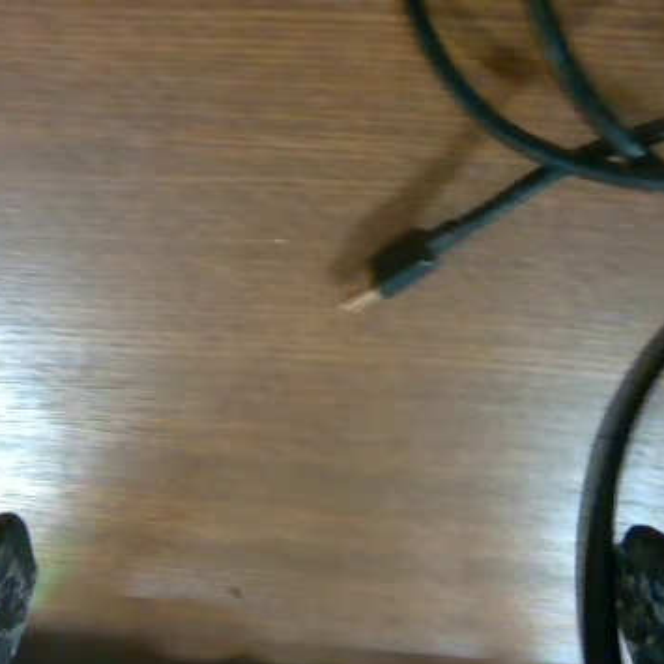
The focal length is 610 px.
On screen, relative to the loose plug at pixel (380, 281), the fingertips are lower.
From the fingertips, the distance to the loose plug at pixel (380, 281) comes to 112 mm.
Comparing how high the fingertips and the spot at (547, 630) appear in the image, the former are higher.
